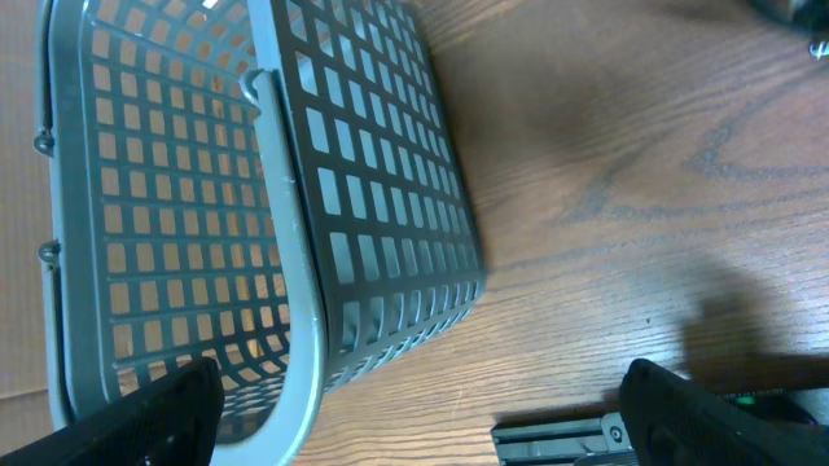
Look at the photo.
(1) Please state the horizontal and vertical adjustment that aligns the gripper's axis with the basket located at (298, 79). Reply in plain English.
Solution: 5.8 cm left and 4.9 cm up to line up with the basket located at (298, 79).
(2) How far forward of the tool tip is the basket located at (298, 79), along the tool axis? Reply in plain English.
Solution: Around 14.9 cm to go.
